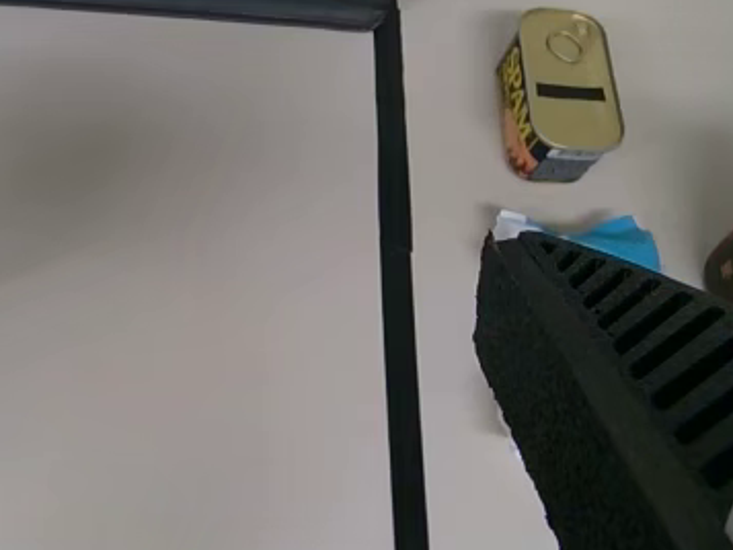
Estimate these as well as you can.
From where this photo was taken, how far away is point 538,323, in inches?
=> roughly 3.8 inches
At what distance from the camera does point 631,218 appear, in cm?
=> roughly 51.1 centimetres
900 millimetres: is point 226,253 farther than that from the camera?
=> no
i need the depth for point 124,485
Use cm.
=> roughly 40.6 centimetres
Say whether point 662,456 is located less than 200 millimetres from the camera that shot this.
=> yes
